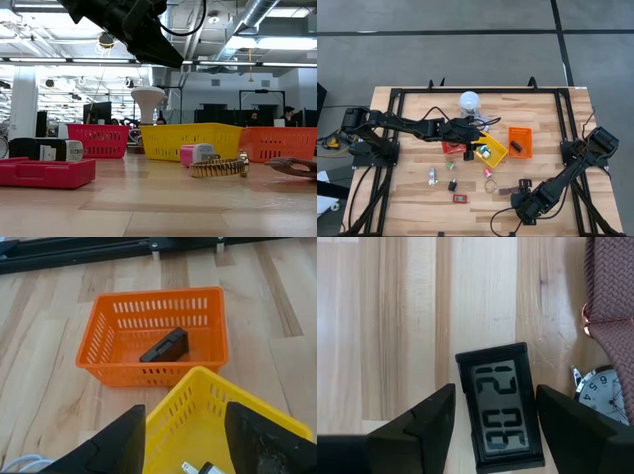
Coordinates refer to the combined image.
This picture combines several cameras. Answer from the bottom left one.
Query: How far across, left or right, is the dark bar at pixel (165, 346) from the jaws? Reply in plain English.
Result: The left/right displacement of the dark bar at pixel (165, 346) relative to the tool tip is 8 millimeters left.
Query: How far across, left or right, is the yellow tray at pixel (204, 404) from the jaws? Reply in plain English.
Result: The left/right displacement of the yellow tray at pixel (204, 404) relative to the tool tip is 32 millimeters right.
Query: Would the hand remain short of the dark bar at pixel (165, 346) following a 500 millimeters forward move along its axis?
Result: no
